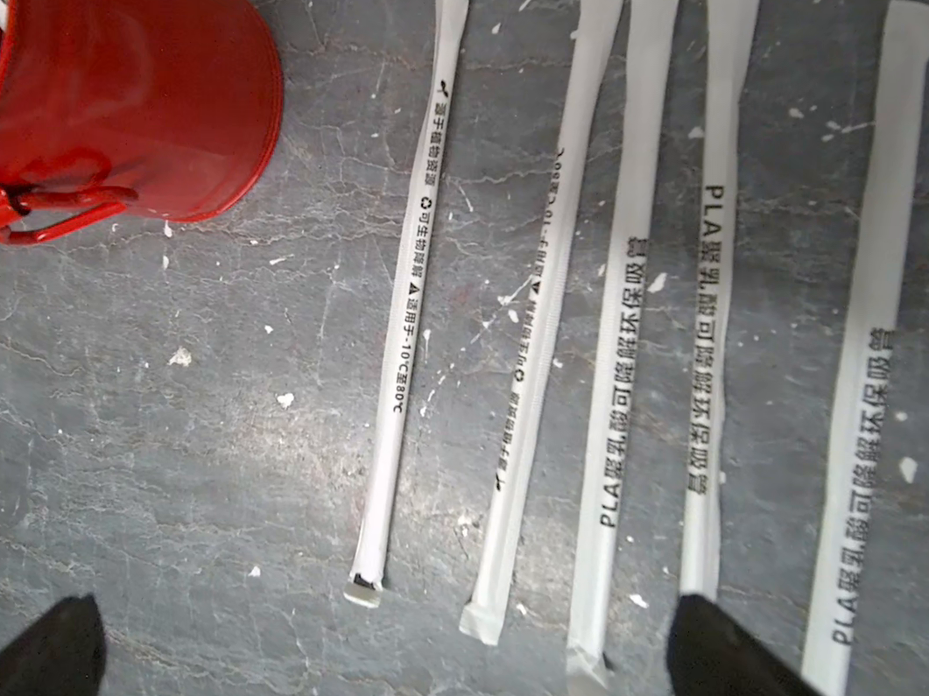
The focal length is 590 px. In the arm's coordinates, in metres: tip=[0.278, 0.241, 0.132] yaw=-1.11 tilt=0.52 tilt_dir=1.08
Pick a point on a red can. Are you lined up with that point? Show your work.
Red can: pixel (106, 110)
Where the gripper would land: (502, 429)
Offset right in the image ≈ -0.091 m
Offset up in the image ≈ 0.090 m
Image right, in the arm's axes = (cos(yaw), sin(yaw)) = (cos(-1.11), sin(-1.11)) = (0.445, -0.896)
Image up, in the arm's axes = (-sin(yaw), cos(yaw)) = (0.896, 0.445)
Move = offset right * image right + offset up * image up = -0.091 * (0.445, -0.896) + 0.090 * (0.896, 0.445) = (0.040, 0.122) m
Target = tip + move = (0.278, 0.241) + (0.040, 0.122) = (0.318, 0.363) m
Length of the move = sqrt(0.040^2 + 0.122^2) = 0.128 m
Lined up (within 0.02 m)? 0.128 >= 0.02, so no
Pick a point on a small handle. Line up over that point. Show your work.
Small handle: pixel (106, 202)
Where the gripper would land: (502, 429)
Offset right in the image ≈ -0.108 m
Offset up in the image ≈ 0.069 m
Image right, in the arm's axes = (cos(yaw), sin(yaw)) = (cos(-1.11), sin(-1.11)) = (0.445, -0.896)
Image up, in the arm's axes = (-sin(yaw), cos(yaw)) = (0.896, 0.445)
Move = offset right * image right + offset up * image up = -0.108 * (0.445, -0.896) + 0.069 * (0.896, 0.445) = (0.014, 0.127) m
Target = tip + move = (0.278, 0.241) + (0.014, 0.127) = (0.292, 0.368) m
Length of the move = sqrt(0.014^2 + 0.127^2) = 0.128 m
Lined up already (within 0.02 m)? 0.128 >= 0.02, so no
